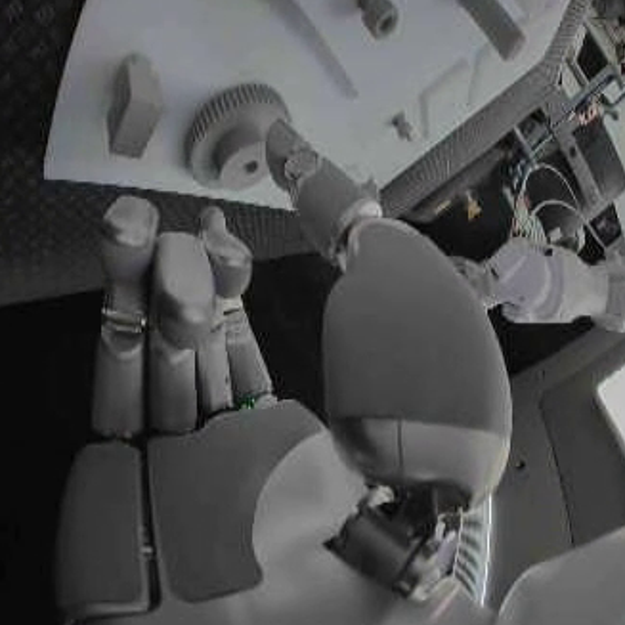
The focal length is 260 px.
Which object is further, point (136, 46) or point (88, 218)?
point (88, 218)

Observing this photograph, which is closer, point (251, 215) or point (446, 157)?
point (251, 215)

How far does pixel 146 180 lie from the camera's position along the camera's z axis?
0.114 m

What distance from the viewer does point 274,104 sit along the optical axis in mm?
105

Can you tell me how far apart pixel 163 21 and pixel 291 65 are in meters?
0.065

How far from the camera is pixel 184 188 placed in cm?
14.0

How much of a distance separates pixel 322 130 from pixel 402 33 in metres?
0.079

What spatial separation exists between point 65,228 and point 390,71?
0.218m

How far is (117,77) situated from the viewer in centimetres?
5.8

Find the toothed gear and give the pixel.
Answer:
(232, 136)

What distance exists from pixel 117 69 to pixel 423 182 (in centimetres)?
57.4

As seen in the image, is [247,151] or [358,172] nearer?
[247,151]

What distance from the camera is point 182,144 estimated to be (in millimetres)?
107

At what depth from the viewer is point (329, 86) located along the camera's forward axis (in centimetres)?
12.7

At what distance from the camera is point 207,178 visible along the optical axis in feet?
0.408

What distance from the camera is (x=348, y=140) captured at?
19.6 centimetres

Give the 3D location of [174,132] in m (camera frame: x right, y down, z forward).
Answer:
(-0.065, -0.068, 0.098)

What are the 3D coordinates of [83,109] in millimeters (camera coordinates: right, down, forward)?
(-86, -58, 58)
